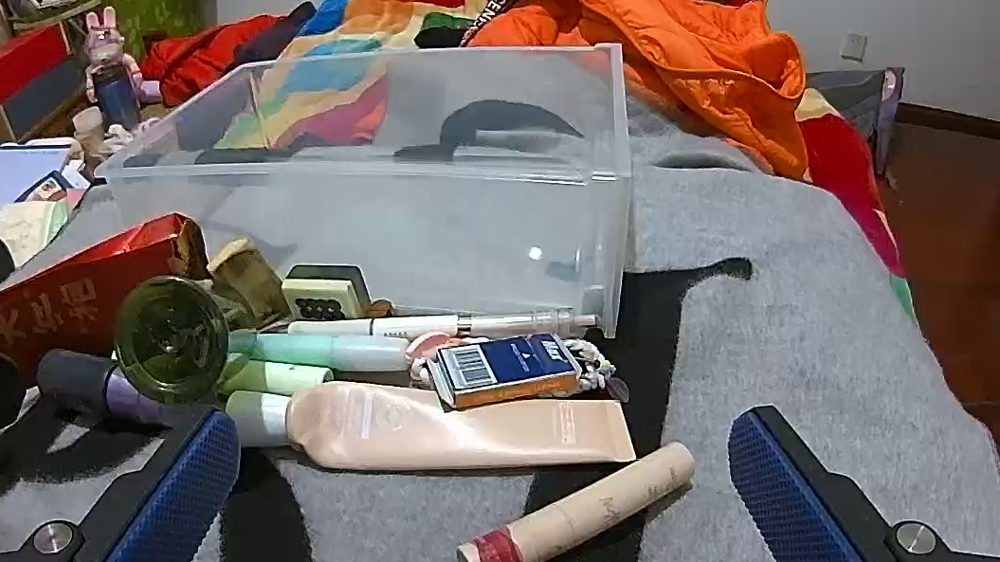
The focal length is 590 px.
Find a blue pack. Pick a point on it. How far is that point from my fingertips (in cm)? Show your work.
Where the fingertips would meet: at (485, 410), depth ≈ 12.9 cm
Blue pack: at (506, 370), depth ≈ 20.9 cm
Forward = object depth - fingertip depth = 20.9 - 12.9 = 8.0 cm
Right of the fingertips ≈ 0.8 cm
Down from the fingertips ≈ 0.7 cm
Straight-line distance = √(forward² + right² + down²) = √(8.0² + 0.8² + 0.7²) = 8.1 cm
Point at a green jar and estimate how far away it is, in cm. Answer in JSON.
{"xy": [174, 341], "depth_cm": 16.7}
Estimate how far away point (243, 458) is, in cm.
19.7
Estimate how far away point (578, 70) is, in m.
0.337
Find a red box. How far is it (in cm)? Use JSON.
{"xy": [46, 294], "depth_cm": 20.7}
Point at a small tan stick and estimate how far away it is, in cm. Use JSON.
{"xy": [577, 512], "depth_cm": 16.3}
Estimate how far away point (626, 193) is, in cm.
20.5
